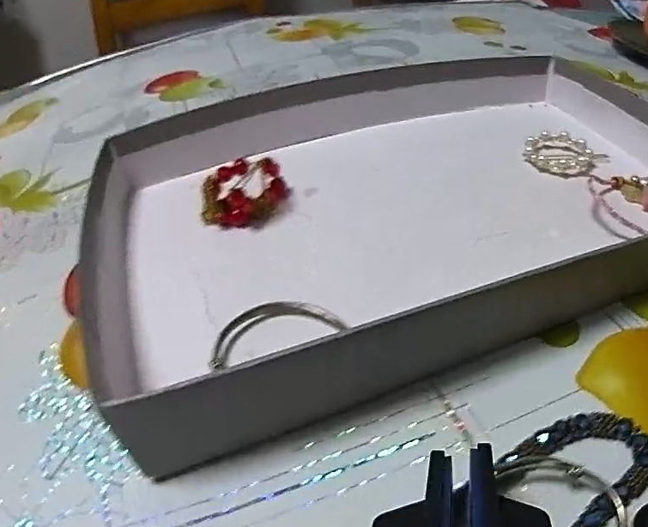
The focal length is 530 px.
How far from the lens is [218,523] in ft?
0.45

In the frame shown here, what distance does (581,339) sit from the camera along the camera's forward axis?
175 mm

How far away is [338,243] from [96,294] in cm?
10.4

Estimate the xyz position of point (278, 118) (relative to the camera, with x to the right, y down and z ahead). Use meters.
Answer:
(-0.029, -0.084, 0.299)

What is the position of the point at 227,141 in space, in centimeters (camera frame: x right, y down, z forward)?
(-5.7, -7.0, 29.6)

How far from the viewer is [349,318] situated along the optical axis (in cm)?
19.3

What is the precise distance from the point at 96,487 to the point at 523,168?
0.25m

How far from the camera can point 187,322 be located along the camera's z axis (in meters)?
0.20

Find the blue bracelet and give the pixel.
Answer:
(602, 457)

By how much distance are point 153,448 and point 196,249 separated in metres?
0.11

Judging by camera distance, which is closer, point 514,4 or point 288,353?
point 288,353

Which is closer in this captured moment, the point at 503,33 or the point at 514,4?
the point at 503,33

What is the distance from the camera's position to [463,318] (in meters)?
0.15

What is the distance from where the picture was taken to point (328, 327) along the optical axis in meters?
0.19

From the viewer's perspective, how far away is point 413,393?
0.544 feet

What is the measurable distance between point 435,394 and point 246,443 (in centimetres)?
6.3

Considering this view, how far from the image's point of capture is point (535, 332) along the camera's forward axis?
0.18 meters

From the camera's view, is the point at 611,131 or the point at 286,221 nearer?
the point at 286,221
